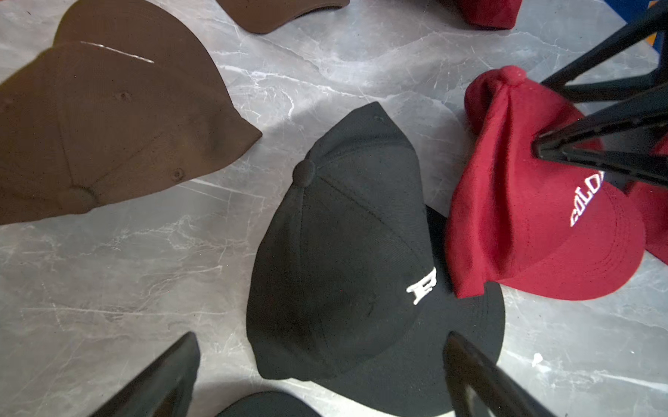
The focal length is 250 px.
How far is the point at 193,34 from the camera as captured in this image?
267 mm

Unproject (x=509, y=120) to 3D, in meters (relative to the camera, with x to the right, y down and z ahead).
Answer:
(0.130, -0.062, 0.191)

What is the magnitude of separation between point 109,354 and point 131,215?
0.104 metres

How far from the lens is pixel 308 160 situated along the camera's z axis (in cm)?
15.1

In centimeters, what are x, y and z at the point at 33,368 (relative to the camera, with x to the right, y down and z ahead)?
(-22.3, 11.1, 17.8)

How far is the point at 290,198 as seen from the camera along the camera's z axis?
144 mm

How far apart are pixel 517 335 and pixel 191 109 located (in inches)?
13.38

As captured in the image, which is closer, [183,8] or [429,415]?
[429,415]

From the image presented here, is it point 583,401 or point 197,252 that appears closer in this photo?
point 197,252

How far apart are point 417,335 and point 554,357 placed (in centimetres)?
14.3

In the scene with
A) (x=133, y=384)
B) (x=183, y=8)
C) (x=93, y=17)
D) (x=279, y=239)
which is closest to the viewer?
(x=133, y=384)

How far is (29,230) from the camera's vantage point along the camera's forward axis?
0.654ft

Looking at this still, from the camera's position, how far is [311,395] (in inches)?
8.08

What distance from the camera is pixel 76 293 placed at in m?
0.194

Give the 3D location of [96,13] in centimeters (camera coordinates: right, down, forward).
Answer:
(-22.3, -17.1, 22.2)

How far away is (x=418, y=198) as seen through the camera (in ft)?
0.550

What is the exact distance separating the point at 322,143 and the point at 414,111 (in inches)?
7.16

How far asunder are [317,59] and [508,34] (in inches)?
10.94

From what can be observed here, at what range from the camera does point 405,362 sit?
0.214 metres

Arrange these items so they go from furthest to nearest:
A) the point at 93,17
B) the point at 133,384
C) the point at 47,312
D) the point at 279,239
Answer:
the point at 93,17 → the point at 47,312 → the point at 279,239 → the point at 133,384

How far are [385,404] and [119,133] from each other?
26.7cm

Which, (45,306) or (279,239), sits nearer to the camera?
(279,239)

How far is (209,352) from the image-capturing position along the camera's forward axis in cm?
20.0
